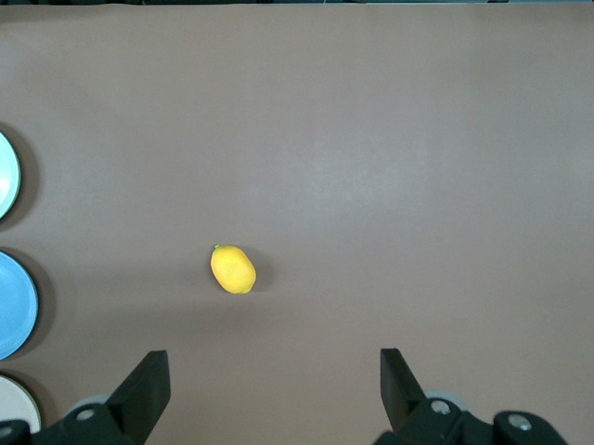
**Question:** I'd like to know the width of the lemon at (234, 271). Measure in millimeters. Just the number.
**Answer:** 68

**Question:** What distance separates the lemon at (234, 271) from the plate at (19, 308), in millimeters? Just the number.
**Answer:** 382

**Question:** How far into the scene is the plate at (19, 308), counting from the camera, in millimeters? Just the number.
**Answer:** 603

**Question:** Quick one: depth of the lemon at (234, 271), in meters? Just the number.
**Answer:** 0.561

